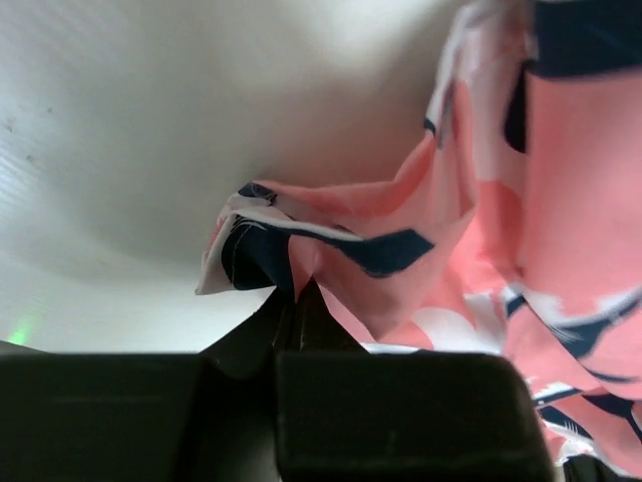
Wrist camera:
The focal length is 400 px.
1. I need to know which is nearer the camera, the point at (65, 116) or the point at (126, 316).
The point at (65, 116)
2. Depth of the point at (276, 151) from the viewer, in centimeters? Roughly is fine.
11cm
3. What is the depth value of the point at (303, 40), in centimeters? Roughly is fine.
9cm
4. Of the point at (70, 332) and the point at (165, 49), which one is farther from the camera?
The point at (70, 332)
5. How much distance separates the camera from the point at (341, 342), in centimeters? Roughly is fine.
9cm
